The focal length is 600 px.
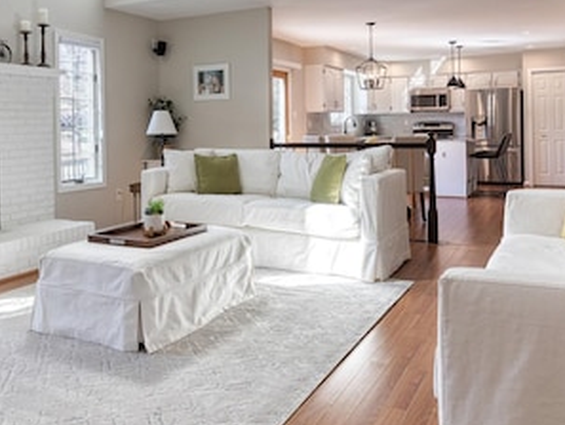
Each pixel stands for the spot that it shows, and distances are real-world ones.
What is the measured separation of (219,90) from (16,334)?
165 inches

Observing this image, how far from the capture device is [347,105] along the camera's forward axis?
36.7 feet

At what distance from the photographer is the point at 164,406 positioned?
8.10ft

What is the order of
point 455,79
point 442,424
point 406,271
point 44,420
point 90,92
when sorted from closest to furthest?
point 442,424 < point 44,420 < point 406,271 < point 90,92 < point 455,79

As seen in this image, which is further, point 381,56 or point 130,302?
point 381,56

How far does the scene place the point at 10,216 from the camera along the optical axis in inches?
192

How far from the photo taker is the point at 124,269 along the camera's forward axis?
297 cm

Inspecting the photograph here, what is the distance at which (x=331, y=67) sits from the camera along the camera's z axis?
9.98 meters

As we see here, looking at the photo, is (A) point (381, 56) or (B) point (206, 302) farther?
(A) point (381, 56)

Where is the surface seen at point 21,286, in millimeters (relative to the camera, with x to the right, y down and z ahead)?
(-1869, 534, 4169)

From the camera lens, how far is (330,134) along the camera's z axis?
10.0 metres

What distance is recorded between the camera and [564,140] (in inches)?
422

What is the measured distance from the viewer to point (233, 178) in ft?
17.2

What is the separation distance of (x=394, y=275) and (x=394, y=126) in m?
7.20

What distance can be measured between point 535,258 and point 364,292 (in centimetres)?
150

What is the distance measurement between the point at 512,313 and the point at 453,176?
26.2 ft

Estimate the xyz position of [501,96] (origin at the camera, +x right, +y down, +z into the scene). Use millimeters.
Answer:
(3722, -2053, 10888)

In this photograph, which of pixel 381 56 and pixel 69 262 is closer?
pixel 69 262

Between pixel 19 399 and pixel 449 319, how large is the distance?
5.88 ft

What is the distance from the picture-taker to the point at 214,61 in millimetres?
6742

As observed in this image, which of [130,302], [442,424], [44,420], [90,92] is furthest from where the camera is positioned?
[90,92]

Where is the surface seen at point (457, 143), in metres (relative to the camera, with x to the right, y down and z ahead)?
(2.50, -1.04, 9.16)

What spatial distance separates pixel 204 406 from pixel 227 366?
40 cm
